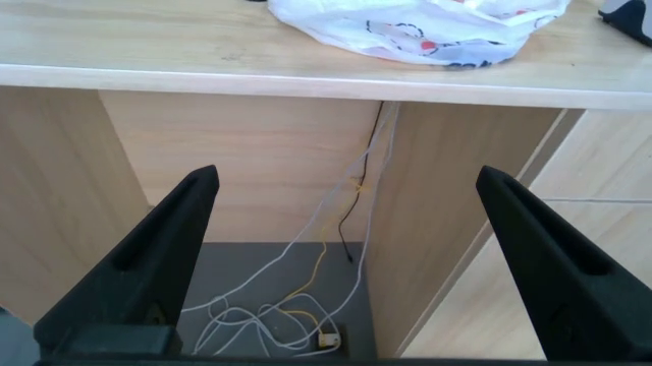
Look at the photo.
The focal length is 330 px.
depth at the spot at pixel (597, 133) = 13.5 inches
depth at the spot at pixel (250, 294) = 43.8 inches
depth at the spot at pixel (380, 184) = 38.8 inches
depth at the spot at pixel (470, 175) = 19.7 inches
depth at the spot at pixel (257, 250) = 47.5 inches
